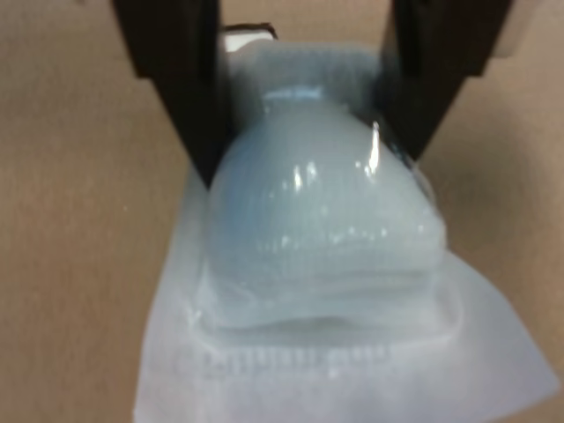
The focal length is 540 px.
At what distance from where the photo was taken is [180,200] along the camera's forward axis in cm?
12.1

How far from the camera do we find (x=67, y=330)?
105 millimetres

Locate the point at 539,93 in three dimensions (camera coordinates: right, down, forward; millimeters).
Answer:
(72, -33, 156)

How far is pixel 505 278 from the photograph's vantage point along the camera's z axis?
129mm

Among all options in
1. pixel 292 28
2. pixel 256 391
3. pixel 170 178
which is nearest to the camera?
pixel 256 391

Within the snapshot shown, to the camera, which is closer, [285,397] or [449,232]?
[285,397]

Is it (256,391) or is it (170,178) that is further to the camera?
(170,178)

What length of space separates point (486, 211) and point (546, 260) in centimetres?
1.8

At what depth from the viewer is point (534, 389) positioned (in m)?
0.112

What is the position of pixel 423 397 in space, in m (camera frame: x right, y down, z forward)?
(0.026, 0.035, 0.103)

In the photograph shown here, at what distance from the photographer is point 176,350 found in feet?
0.324

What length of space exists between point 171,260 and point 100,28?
0.221 ft

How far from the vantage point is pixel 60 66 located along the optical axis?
13.0 cm

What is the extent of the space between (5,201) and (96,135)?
2.4 cm

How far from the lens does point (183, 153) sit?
127mm

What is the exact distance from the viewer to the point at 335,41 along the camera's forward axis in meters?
0.150

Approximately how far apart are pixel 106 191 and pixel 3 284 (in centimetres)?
2.7

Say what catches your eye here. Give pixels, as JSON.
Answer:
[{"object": "white packet", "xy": [326, 264]}]
